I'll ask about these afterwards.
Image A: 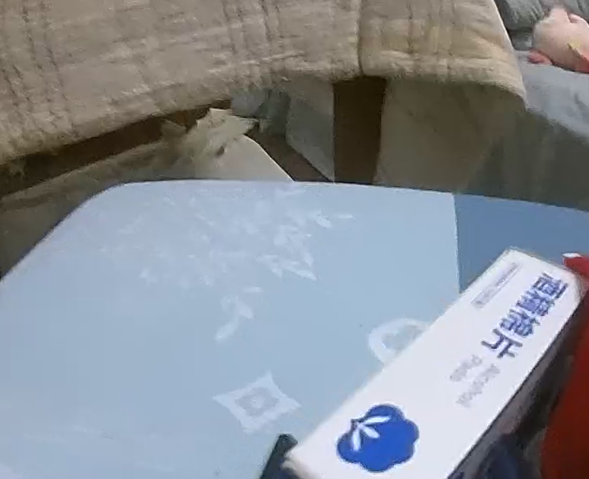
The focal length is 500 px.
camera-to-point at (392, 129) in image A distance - 592 millimetres
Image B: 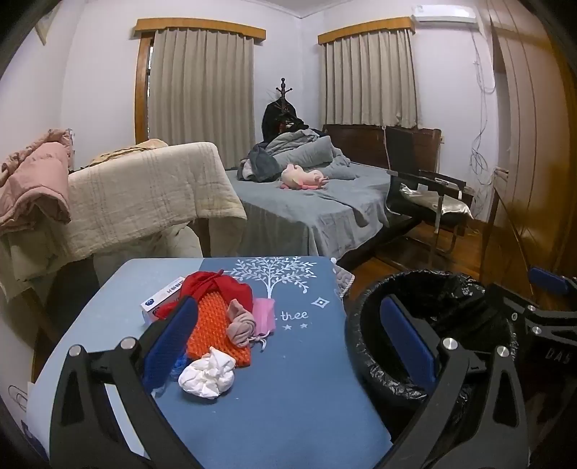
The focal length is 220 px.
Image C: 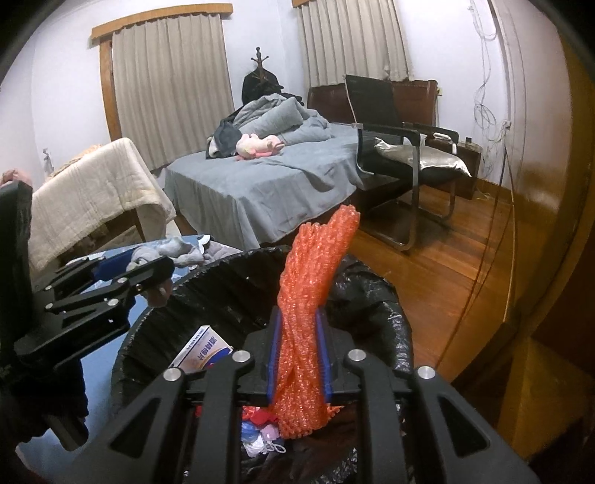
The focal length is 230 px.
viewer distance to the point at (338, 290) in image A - 235 millimetres
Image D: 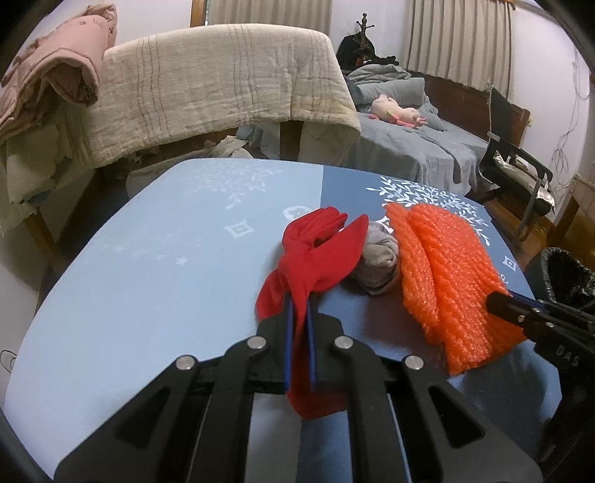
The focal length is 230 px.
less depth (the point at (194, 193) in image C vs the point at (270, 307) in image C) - the point at (270, 307) in image C
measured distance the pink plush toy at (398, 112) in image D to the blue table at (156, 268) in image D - 1262 millimetres
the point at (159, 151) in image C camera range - 2136 millimetres
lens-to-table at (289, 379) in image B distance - 258 millimetres
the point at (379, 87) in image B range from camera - 2219 millimetres
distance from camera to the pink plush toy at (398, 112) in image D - 984 millimetres
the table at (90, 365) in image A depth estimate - 207 millimetres
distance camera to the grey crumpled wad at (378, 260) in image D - 156 millimetres
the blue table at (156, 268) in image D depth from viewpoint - 182 millimetres
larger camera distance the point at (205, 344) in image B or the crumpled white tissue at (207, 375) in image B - the point at (205, 344) in image B
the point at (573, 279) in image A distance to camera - 124 millimetres
